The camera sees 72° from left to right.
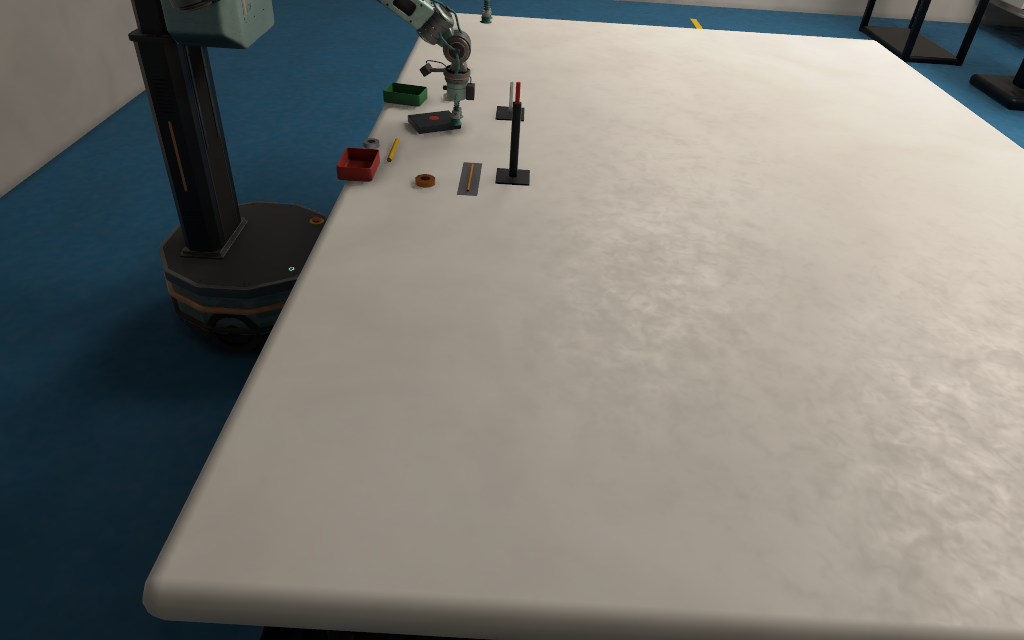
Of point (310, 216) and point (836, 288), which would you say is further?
point (310, 216)

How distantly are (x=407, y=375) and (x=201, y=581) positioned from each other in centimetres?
40.8

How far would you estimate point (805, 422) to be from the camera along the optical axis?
1054mm

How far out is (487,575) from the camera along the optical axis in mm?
820

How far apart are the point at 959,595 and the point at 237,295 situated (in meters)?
1.886

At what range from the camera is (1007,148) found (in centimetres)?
199.7

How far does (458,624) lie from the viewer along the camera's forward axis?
31.01 inches

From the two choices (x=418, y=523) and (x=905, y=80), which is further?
(x=905, y=80)

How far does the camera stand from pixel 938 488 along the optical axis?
37.96 inches

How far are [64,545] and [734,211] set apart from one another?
1736 mm

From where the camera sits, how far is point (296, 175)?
326.4cm

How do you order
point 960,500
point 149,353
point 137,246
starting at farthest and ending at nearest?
1. point 137,246
2. point 149,353
3. point 960,500

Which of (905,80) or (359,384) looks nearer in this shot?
(359,384)

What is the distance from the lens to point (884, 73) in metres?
2.518

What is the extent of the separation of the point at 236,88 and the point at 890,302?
3.871 m

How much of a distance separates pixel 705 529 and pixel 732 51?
2240 millimetres

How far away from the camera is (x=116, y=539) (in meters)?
1.676

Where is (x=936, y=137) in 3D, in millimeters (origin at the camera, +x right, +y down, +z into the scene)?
(1225, -527, 2036)

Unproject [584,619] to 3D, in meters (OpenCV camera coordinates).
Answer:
(0.081, 0.335, 0.789)

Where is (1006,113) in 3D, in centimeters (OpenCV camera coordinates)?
(316.3, -132.1, 451.3)

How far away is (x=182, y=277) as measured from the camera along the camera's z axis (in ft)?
6.940

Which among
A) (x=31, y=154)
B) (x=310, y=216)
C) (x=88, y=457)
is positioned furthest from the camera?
(x=31, y=154)

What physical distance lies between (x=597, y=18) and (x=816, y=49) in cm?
353.1
